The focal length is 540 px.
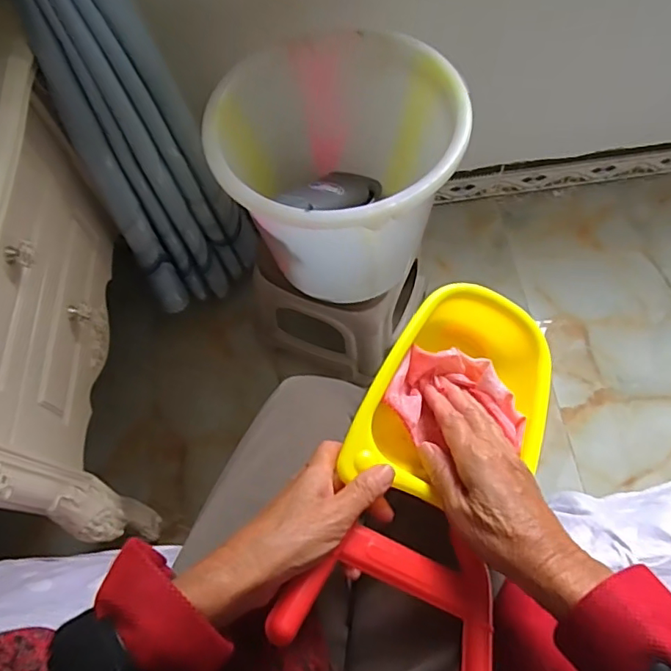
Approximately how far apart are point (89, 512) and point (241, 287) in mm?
540

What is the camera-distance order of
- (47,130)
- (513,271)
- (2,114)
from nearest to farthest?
1. (2,114)
2. (47,130)
3. (513,271)

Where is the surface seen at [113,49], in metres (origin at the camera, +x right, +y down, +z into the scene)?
(-0.259, -0.333, 0.625)

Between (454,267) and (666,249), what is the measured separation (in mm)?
451

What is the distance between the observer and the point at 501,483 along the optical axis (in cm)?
32.6

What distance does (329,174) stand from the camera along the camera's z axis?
87.5 cm

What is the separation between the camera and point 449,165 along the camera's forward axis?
1.960ft

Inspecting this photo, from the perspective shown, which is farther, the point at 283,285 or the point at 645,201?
the point at 645,201

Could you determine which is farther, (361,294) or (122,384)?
(122,384)

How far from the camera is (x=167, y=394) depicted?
110.1cm

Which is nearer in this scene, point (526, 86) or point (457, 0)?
point (457, 0)

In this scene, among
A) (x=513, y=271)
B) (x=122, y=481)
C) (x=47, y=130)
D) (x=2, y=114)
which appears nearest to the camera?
(x=2, y=114)

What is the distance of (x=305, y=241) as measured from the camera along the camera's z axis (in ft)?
2.306

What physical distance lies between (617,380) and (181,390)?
850 mm

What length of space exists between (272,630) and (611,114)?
3.774ft

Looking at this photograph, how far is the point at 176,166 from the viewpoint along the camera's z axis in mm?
817

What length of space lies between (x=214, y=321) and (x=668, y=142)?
1031 mm

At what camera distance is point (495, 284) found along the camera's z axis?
1.115 m

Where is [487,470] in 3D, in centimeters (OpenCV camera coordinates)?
(9.4, 8.3, 33.1)

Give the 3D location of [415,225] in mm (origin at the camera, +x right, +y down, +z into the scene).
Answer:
(117, -159, 779)

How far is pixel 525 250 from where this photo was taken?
1147mm

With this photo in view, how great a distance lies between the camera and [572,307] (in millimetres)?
1079

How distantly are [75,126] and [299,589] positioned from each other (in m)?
0.643
